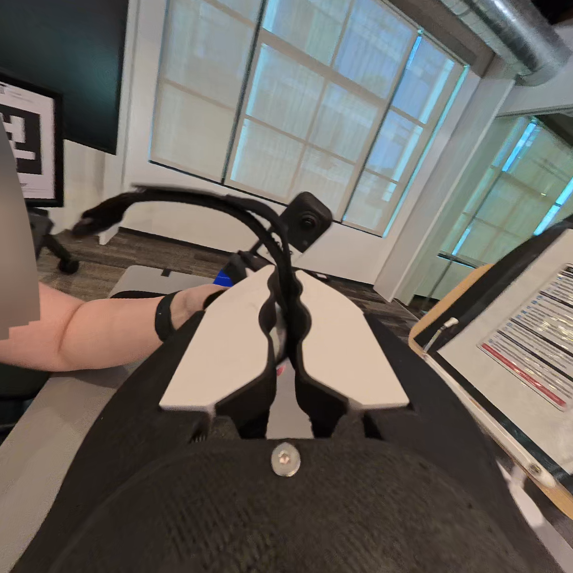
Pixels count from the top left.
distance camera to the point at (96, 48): 0.979 meters
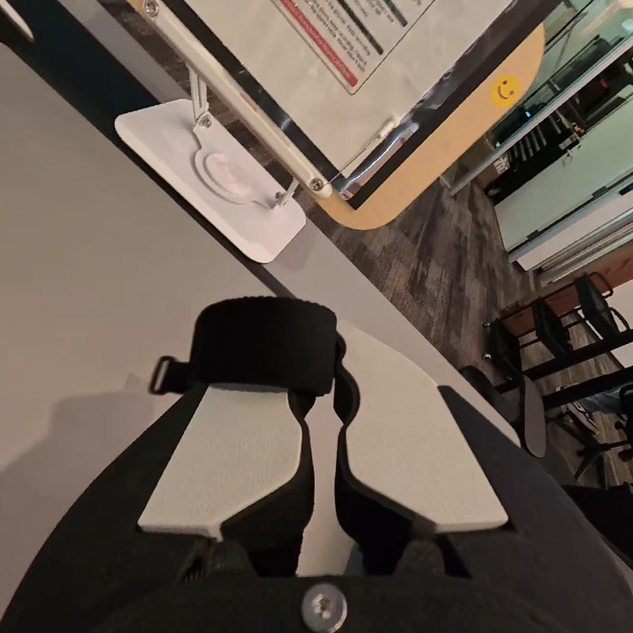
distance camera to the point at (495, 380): 2.368 meters
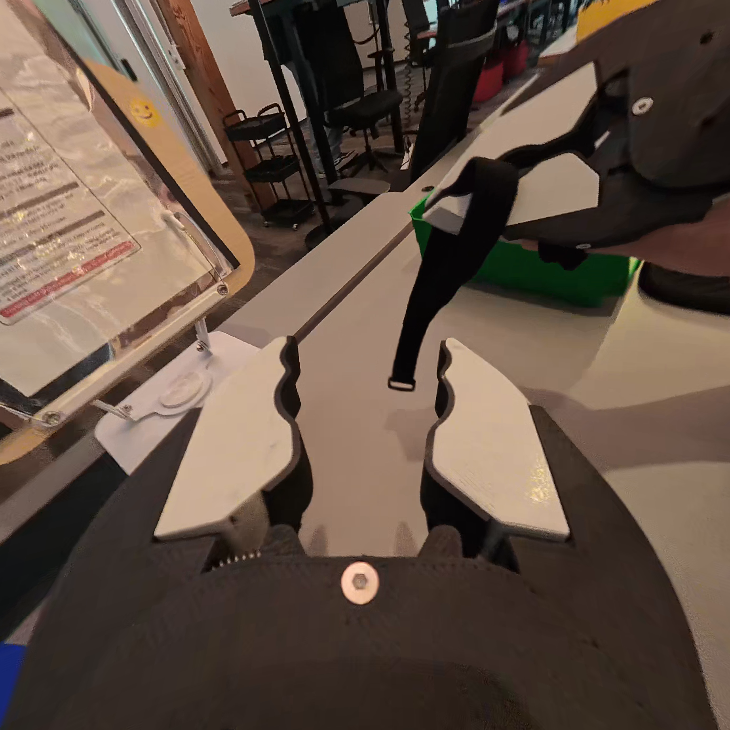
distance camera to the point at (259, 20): 1.403 meters
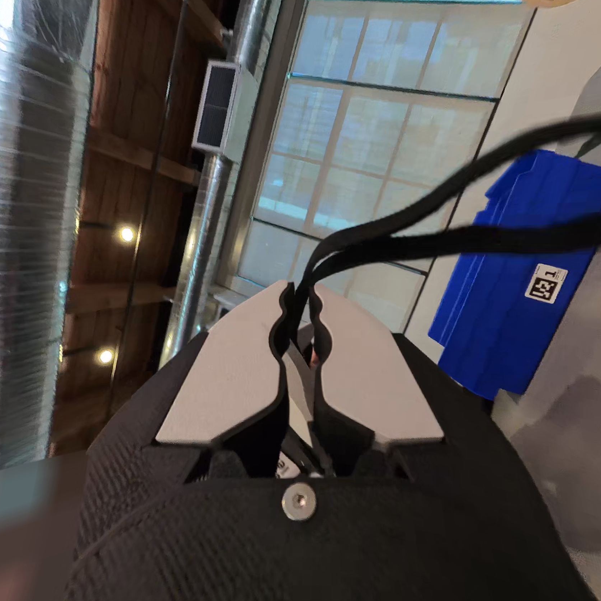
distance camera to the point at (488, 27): 2.389 meters
